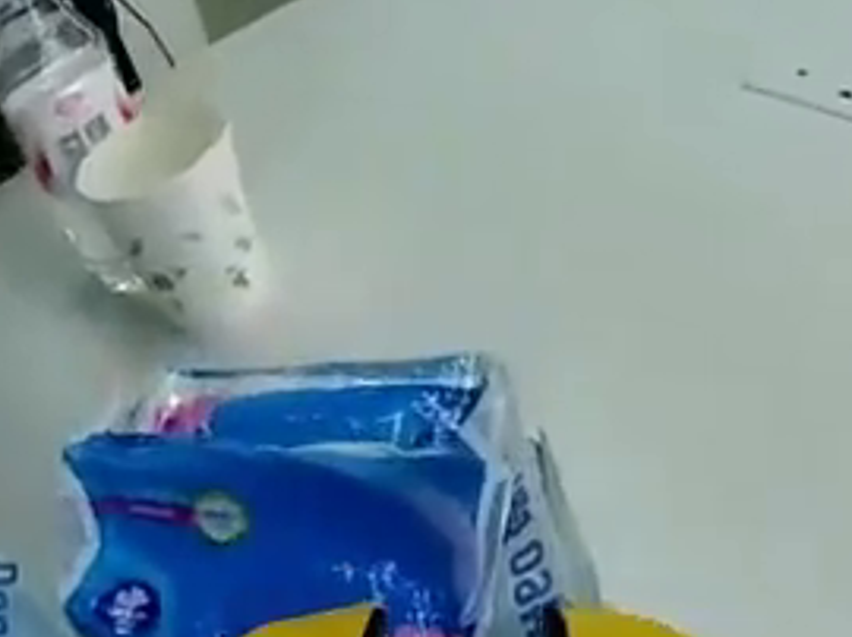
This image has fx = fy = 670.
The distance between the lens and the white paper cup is 217 millimeters.
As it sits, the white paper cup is 79 millimeters tall.
